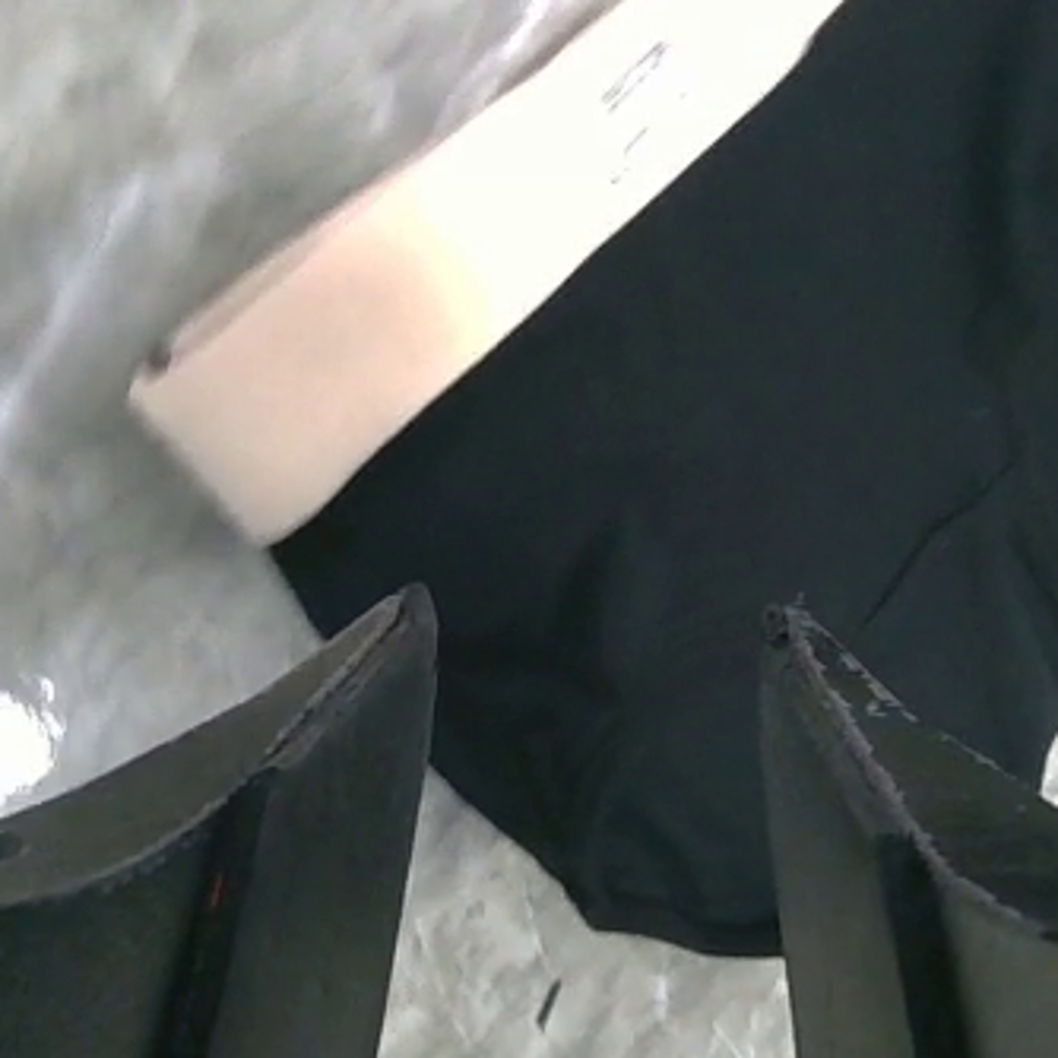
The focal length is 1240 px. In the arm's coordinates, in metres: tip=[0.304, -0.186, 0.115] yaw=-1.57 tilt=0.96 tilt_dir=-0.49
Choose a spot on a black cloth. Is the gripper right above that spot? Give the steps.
Black cloth: pixel (856, 381)
Spot straight below the gripper: (318, 541)
Offset right in the image ~ 0.133 m
Offset up in the image ~ 0.032 m
Image right, in the arm's axes = (cos(yaw), sin(yaw)) = (cos(-1.57), sin(-1.57)) = (0.001, -1.000)
Image up, in the arm's axes = (-sin(yaw), cos(yaw)) = (1.000, 0.001)
Move = offset right * image right + offset up * image up = 0.133 * (0.001, -1.000) + 0.032 * (1.000, 0.001) = (0.032, -0.133) m
Goal = tip + move = (0.304, -0.186) + (0.032, -0.133) = (0.336, -0.319) m
Length of the move = sqrt(0.032**2 + (-0.133)**2) = 0.137 m
Lined up (within 0.02 m)? 0.137 >= 0.02, so no
